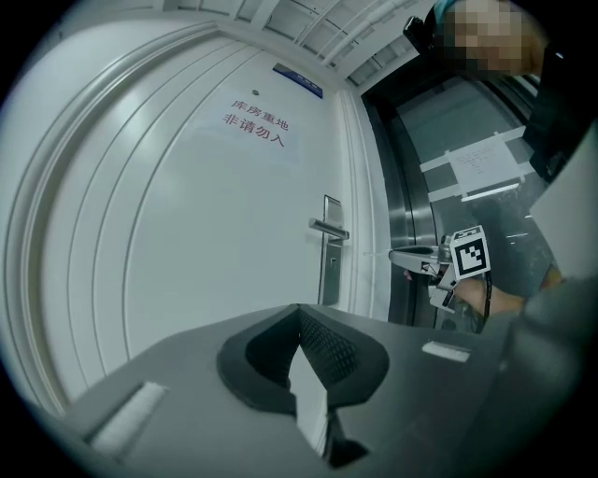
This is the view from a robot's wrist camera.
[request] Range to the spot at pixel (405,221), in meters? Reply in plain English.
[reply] From the lens, the spot at pixel (405,221) is about 0.530m away.
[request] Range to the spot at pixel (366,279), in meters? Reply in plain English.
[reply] From the lens, the spot at pixel (366,279) is about 0.405m away.
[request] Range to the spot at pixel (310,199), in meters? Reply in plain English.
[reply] From the lens, the spot at pixel (310,199) is about 0.391m away.
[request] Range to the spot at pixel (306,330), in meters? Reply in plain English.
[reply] From the lens, the spot at pixel (306,330) is about 0.089m away.
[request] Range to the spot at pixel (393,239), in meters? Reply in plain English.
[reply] From the lens, the spot at pixel (393,239) is about 0.552m away.
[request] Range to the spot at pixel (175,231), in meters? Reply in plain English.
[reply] From the lens, the spot at pixel (175,231) is about 0.212m away.
